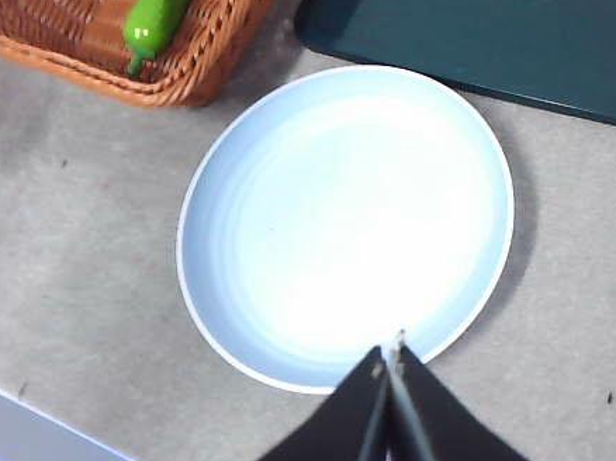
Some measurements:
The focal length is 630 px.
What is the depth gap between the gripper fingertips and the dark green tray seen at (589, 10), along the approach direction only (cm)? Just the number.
30.6

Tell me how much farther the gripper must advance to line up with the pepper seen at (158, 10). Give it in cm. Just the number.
35.2

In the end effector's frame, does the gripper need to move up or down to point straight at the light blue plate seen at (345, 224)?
down

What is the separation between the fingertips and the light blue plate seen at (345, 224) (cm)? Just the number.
26.2

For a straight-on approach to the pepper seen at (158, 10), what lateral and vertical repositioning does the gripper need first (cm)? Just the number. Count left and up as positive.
15.6, 6.1

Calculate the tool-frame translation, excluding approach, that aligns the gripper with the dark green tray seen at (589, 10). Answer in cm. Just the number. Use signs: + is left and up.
-12.1, 6.2

